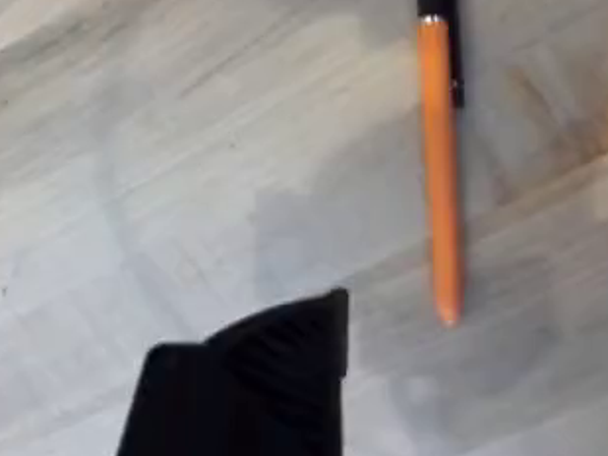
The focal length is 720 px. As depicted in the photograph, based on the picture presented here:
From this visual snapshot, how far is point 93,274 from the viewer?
0.300 metres

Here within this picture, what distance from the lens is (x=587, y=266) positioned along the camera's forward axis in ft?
0.891

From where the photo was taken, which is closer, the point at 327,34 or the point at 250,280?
the point at 327,34

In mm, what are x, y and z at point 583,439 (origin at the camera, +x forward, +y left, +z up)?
(286, -116, -88)

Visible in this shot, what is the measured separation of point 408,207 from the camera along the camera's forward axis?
27.7cm

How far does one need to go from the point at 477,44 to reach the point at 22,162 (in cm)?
18.2

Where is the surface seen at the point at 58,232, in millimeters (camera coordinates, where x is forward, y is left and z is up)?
(298, 99, -2)

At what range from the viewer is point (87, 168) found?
291 millimetres

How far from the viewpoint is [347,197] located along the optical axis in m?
0.279

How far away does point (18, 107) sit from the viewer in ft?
0.950

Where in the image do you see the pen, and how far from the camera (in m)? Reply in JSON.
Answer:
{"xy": [439, 168], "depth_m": 0.267}

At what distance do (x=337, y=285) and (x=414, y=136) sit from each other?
0.066 metres

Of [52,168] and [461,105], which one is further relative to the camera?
[52,168]

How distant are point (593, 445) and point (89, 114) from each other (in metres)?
0.242

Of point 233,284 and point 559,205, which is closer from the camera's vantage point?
point 559,205

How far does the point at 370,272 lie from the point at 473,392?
6.6 centimetres

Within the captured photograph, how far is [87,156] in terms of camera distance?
0.951ft

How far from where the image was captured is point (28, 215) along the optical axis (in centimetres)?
29.8
